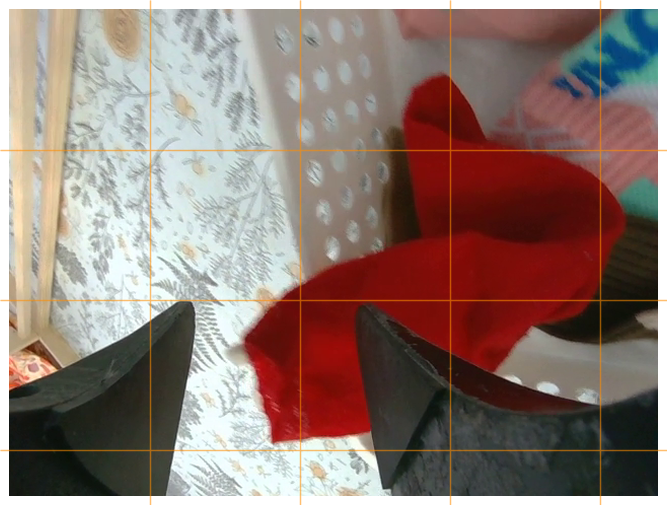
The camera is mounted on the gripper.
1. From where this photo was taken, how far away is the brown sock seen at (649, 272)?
Approximately 15.5 centimeters
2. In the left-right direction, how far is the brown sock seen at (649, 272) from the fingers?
Right: 13.4 centimeters
